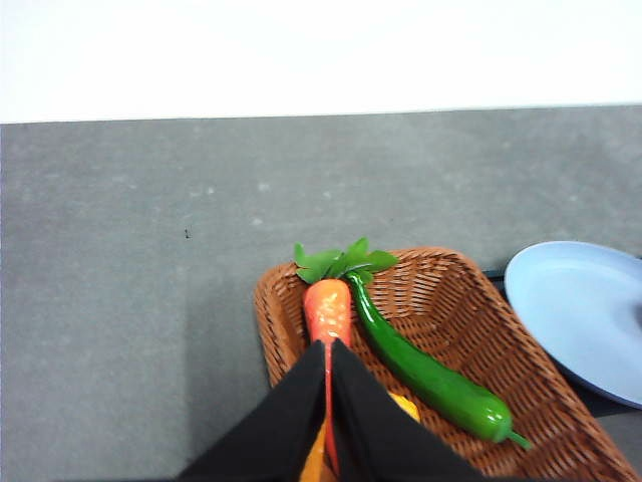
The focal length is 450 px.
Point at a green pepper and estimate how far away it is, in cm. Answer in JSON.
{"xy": [462, 402], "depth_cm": 32.2}
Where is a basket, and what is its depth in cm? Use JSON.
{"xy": [435, 296], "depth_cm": 42.1}
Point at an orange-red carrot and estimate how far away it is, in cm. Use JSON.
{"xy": [326, 298], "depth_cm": 34.9}
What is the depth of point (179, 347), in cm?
38.8
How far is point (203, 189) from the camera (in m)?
0.570
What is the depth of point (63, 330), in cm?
38.9
